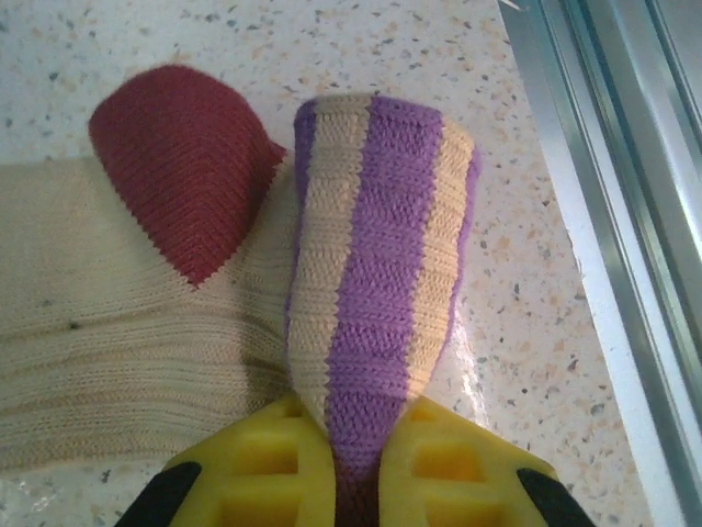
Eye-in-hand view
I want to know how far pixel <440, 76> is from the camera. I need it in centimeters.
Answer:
13.9
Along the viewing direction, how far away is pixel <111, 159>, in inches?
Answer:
3.8
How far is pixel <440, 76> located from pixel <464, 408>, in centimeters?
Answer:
10.4
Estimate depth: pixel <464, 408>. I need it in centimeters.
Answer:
11.8
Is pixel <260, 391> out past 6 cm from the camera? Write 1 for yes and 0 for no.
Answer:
1
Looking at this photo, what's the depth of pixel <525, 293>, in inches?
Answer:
5.0
